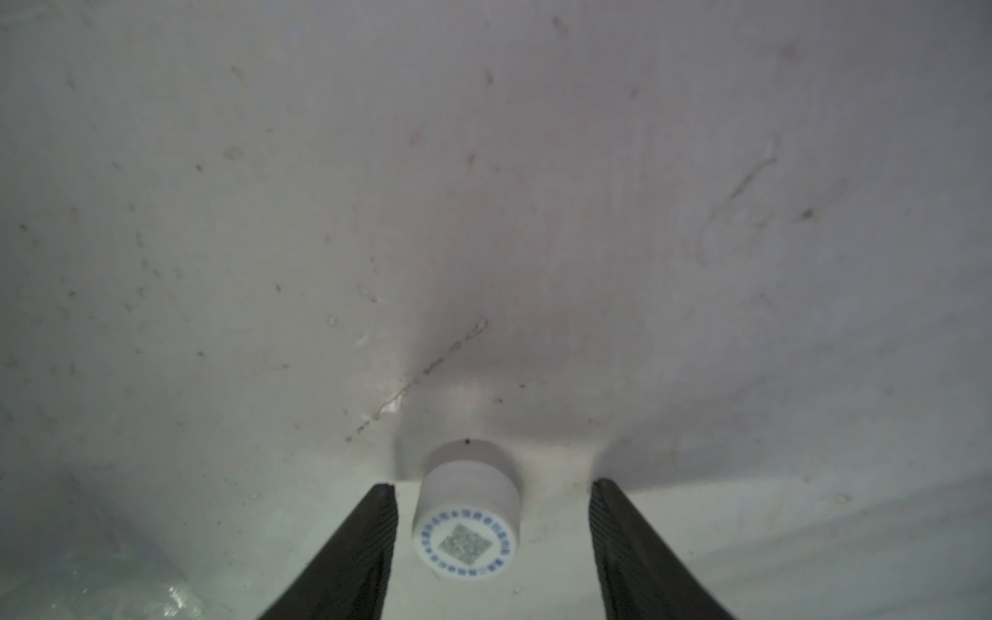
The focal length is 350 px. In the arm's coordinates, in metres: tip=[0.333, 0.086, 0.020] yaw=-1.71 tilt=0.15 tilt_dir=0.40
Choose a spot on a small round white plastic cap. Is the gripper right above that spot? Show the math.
Small round white plastic cap: at (466, 522)
Going straight down, the gripper lands at: (492, 501)
Offset right in the image ≈ -0.006 m
Offset up in the image ≈ -0.001 m
Image right, in the arm's axes = (cos(yaw), sin(yaw)) = (cos(-1.71), sin(-1.71)) = (-0.139, -0.990)
Image up, in the arm's axes = (-sin(yaw), cos(yaw)) = (0.990, -0.139)
Move = offset right · image right + offset up · image up = -0.006 · (-0.139, -0.990) + (-0.001) · (0.990, -0.139) = (0.000, 0.006) m
Goal = tip + move = (0.333, 0.086) + (0.000, 0.006) = (0.333, 0.092) m
Length of the move = √(0.000² + 0.006²) = 0.006 m
Lined up (within 0.02 m)? 0.006 < 0.02, so yes
